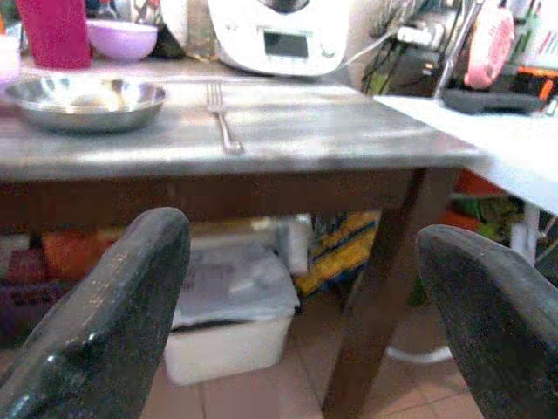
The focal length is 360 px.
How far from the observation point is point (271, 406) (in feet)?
2.809

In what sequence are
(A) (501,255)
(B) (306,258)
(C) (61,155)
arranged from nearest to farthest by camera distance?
(A) (501,255)
(C) (61,155)
(B) (306,258)

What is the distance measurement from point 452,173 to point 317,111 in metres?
0.211

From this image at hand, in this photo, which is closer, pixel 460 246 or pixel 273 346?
pixel 460 246

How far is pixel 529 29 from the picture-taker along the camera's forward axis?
80.7 centimetres

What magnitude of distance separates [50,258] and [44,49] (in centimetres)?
52.6

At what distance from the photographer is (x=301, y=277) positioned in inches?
41.21

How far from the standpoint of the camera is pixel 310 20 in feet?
2.419

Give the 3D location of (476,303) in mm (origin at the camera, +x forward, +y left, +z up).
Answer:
(76, -42, -20)

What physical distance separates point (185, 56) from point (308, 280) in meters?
0.676

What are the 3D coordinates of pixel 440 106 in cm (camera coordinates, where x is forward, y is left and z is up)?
(72.3, -32.6, 21.2)

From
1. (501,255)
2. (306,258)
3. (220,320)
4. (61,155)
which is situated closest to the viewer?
(501,255)

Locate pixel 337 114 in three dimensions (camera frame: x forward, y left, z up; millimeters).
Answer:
(532, -84, 142)

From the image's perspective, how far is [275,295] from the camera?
0.840 metres

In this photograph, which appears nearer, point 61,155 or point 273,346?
point 61,155

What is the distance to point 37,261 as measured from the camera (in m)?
0.865

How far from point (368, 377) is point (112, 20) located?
3.043ft

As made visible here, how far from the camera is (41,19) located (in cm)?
53.6

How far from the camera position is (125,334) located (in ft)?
0.203

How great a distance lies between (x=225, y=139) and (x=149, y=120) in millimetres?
80

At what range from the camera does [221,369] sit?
916 mm

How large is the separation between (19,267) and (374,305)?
0.839 metres

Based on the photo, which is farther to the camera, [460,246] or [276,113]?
[276,113]
